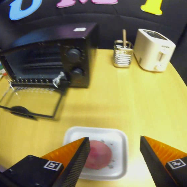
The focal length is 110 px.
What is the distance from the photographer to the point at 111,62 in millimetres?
479

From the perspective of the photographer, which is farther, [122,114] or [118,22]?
[118,22]

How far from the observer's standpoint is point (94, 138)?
10.52 inches

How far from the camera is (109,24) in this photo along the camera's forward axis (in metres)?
0.53

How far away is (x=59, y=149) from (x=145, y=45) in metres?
0.48

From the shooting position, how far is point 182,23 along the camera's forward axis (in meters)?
0.39

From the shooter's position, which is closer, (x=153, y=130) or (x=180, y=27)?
(x=153, y=130)

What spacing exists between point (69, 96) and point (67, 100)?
17mm

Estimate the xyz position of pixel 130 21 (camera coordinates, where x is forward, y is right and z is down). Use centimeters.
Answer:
(48.8, 20.0, -52.3)

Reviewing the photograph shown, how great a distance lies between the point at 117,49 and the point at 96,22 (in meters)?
0.33

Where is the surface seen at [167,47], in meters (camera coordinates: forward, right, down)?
(0.323, 0.293, -0.226)

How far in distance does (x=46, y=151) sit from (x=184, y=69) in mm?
1017

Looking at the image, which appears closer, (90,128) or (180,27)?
(90,128)

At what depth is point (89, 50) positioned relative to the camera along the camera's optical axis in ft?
0.90

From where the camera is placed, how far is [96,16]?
480 mm

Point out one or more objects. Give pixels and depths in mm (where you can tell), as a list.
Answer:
- white toaster (154, 50): 354 mm
- toaster oven (49, 56)
- white tray (118, 137): 262 mm

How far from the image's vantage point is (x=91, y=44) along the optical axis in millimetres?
313

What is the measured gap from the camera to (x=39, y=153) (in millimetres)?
252
